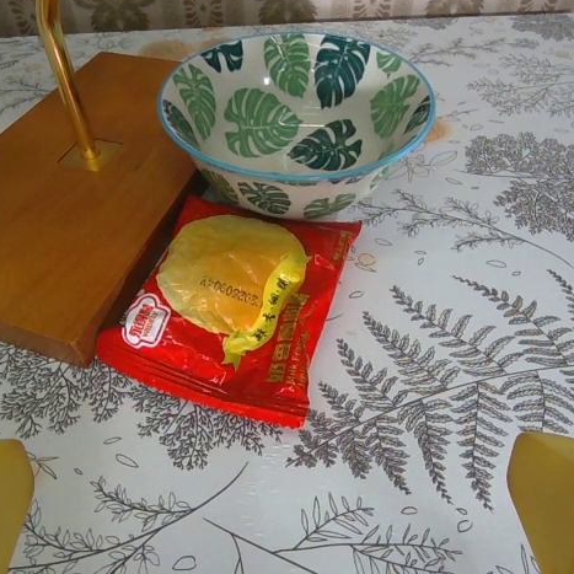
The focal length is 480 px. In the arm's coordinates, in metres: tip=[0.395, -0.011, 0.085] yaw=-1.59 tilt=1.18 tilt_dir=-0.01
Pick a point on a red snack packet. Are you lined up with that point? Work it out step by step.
Red snack packet: at (230, 306)
Spot straight below the gripper: (276, 552)
Offset right in the image ≈ -0.015 m
Offset up in the image ≈ 0.080 m
Image right, in the arm's axes = (cos(yaw), sin(yaw)) = (cos(-1.59), sin(-1.59)) = (-0.019, -1.000)
Image up, in the arm's axes = (-sin(yaw), cos(yaw)) = (1.000, -0.019)
Move = offset right × image right + offset up × image up = -0.015 × (-0.019, -1.000) + 0.080 × (1.000, -0.019) = (0.080, 0.013) m
Target = tip + move = (0.395, -0.011) + (0.080, 0.013) = (0.475, 0.002) m
Distance to move = √(0.080² + 0.013²) = 0.081 m
Lined up (within 0.02 m)? 0.081 ≥ 0.02, so no
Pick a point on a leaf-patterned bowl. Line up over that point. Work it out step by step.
Leaf-patterned bowl: at (298, 107)
Spot straight below the gripper: (276, 552)
Offset right in the image ≈ 0.019 m
Offset up in the image ≈ 0.211 m
Image right, in the arm's axes = (cos(yaw), sin(yaw)) = (cos(-1.59), sin(-1.59)) = (-0.019, -1.000)
Image up, in the arm's axes = (-sin(yaw), cos(yaw)) = (1.000, -0.019)
Move = offset right × image right + offset up × image up = 0.019 × (-0.019, -1.000) + 0.211 × (1.000, -0.019) = (0.211, -0.023) m
Target = tip + move = (0.395, -0.011) + (0.211, -0.023) = (0.606, -0.034) m
Distance to move = √(0.211² + (-0.023)²) = 0.212 m
Lined up already (within 0.02 m)? 0.212 ≥ 0.02, so no
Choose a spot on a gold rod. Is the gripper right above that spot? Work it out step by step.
Gold rod: at (64, 70)
Spot straight below the gripper: (276, 552)
Offset right in the image ≈ -0.088 m
Offset up in the image ≈ 0.178 m
Image right, in the arm's axes = (cos(yaw), sin(yaw)) = (cos(-1.59), sin(-1.59)) = (-0.019, -1.000)
Image up, in the arm's axes = (-sin(yaw), cos(yaw)) = (1.000, -0.019)
Move = offset right × image right + offset up × image up = -0.088 × (-0.019, -1.000) + 0.178 × (1.000, -0.019) = (0.180, 0.085) m
Target = tip + move = (0.395, -0.011) + (0.180, 0.085) = (0.575, 0.074) m
Distance to move = √(0.180² + 0.085²) = 0.199 m
Lined up (within 0.02 m)? 0.199 ≥ 0.02, so no
